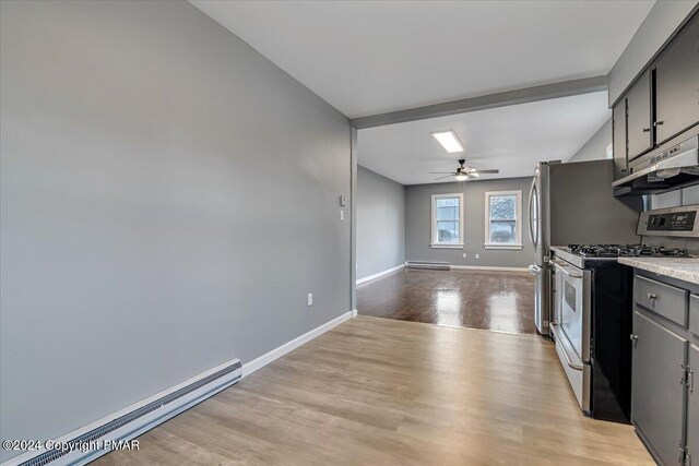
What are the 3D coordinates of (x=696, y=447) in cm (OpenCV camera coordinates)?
(123, 76, 113)

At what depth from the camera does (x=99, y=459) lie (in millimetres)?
1499

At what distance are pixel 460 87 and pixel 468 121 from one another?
3.49 ft

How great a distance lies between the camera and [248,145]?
7.97ft

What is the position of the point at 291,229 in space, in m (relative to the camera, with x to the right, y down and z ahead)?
(-0.53, -0.03, 2.93)

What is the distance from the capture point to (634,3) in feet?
6.49

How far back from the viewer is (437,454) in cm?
153

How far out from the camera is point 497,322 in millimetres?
3748

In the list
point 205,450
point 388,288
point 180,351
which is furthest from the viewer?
point 388,288

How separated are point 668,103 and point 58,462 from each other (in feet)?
11.7

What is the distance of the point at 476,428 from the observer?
1741mm

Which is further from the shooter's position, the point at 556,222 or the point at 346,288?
the point at 346,288

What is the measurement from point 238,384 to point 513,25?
3155mm

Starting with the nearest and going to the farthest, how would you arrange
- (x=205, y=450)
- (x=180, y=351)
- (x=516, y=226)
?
(x=205, y=450)
(x=180, y=351)
(x=516, y=226)

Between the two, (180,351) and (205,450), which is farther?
(180,351)

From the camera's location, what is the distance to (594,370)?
183 centimetres

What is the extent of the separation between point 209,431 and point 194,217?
4.01 ft

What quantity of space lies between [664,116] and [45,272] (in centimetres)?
331

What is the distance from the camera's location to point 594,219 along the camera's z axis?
2939mm

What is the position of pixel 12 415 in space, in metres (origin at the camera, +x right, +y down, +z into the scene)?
(-1.35, 0.73, 1.28)

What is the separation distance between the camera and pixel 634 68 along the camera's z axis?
2.29 m

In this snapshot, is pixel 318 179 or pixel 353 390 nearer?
pixel 353 390

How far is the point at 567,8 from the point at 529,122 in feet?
7.58
